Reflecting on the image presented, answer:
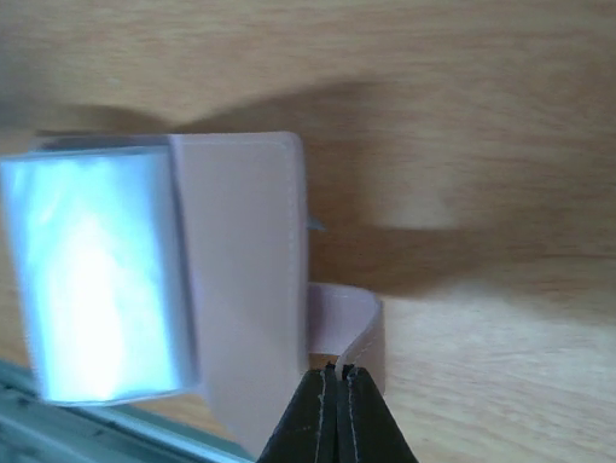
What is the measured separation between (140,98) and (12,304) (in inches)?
5.47

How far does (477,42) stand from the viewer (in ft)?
0.411

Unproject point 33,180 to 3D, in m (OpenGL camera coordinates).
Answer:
(-0.094, 0.017, -0.167)

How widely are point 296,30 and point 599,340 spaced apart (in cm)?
12.7

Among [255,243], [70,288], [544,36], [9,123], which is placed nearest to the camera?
[544,36]

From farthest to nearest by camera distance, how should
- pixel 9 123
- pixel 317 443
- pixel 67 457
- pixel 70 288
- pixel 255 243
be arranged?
1. pixel 67 457
2. pixel 9 123
3. pixel 70 288
4. pixel 255 243
5. pixel 317 443

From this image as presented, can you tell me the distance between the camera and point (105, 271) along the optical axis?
0.173m

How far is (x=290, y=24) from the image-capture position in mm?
149

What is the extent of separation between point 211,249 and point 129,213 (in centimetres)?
3.2

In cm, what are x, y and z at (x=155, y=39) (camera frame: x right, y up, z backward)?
(-5.5, 7.0, -17.4)

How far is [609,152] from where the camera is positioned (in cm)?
11.6

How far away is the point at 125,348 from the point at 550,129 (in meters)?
0.158

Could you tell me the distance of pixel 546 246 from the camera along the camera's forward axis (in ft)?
0.418

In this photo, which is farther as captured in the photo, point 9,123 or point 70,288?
point 9,123

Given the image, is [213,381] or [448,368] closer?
[448,368]

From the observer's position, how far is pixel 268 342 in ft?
0.496

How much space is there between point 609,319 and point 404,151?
7.3 centimetres

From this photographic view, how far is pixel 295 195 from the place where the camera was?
126mm

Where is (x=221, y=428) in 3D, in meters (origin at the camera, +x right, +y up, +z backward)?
(-0.035, -0.080, -0.195)

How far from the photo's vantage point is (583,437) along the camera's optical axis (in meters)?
0.133

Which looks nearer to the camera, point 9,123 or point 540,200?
point 540,200

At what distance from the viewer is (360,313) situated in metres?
0.144

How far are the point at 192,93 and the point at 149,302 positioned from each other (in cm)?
7.7
